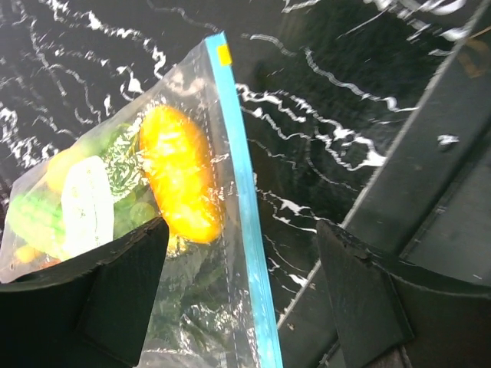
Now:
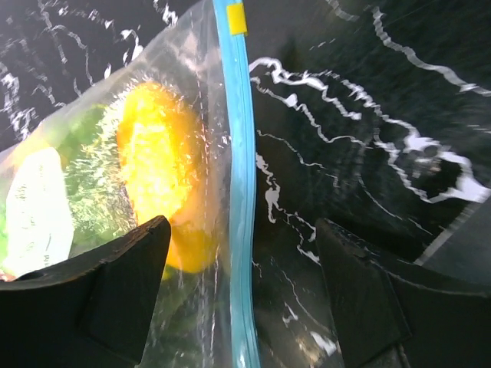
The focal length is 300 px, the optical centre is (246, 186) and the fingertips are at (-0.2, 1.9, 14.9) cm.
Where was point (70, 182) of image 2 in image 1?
[112, 179]
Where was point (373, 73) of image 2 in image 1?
[309, 90]
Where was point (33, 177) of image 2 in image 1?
[83, 179]
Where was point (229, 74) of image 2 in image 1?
[223, 94]
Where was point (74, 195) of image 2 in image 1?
[116, 189]
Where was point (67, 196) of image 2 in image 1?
[111, 190]
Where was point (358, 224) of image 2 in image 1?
[311, 192]
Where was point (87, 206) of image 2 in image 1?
[123, 198]
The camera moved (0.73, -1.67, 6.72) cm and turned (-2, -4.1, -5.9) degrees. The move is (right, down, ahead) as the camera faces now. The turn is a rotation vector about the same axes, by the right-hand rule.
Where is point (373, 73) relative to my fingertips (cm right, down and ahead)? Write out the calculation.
Same point in image 1: (309, 90)
Lens distortion: small
Corrected for the turn = (309, 90) rotated by (2, 4.1, 5.9) degrees = (343, 85)
Shift in x = 343 − 373 = -30 px
Pixels from centre = 343 − 246 = 97 px
Depth = (focal length × move right − pixels from centre × move ahead) / shift = (300 × 0.73 − 97 × 6.72) / (-30) = (219 − 651.84) / (-30) = -432.84 / (-30) = 14.4 cm
Right of the camera = (x − centre x) × depth / focal length = (373 − 246) × 14.4 / 300 = 6.1 cm
Down from the camera = (y − centre y) × depth / focal length = (73 − 186) × 14.4 / 300 = -5.4 cm
From the fingertips = (right, down, depth) − fingertips = (6.1, -5.4, 14.4) − (-0.2, 1.9, 14.9) = (6.3, -7.3, -0.5) cm
Between the fingers? no
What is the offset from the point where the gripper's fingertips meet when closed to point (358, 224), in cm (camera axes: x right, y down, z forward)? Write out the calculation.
Same point in image 1: (311, 192)
Lens distortion: small
Corrected for the turn = (311, 192) rotated by (2, 4.1, 5.9) degrees = (333, 189)
Shift in y = 189 − 224 = -35 px
Pixels from centre = 189 − 186 = 3 px
Depth = (focal length × move down − pixels from centre × move ahead) / shift = (300 × (-1.67) − 3 × 6.72) / (-35) = (-501 − 20.16) / (-35) = -521.16 / (-35) = 14.9 cm
Right of the camera = (x − centre x) × depth / focal length = (358 − 246) × 14.9 / 300 = 5.6 cm
Down from the camera = (y − centre y) × depth / focal length = (224 − 186) × 14.9 / 300 = 1.9 cm
From the fingertips = (right, down, depth) − fingertips = (5.6, 1.9, 14.9) − (-0.2, 1.9, 14.9) = (5.8, 0.0, 0.0) cm
Between the fingers? no
